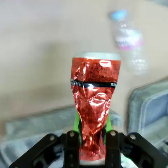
depth of the red can @ (92, 115)
Round it. Spell it out.
=> five inches
What's the camera's distance to the bottle @ (129, 46)? Round it. Spell it out.
=> eleven inches
Range to the spot at (166, 27)? Round it. Spell it out.
=> fourteen inches
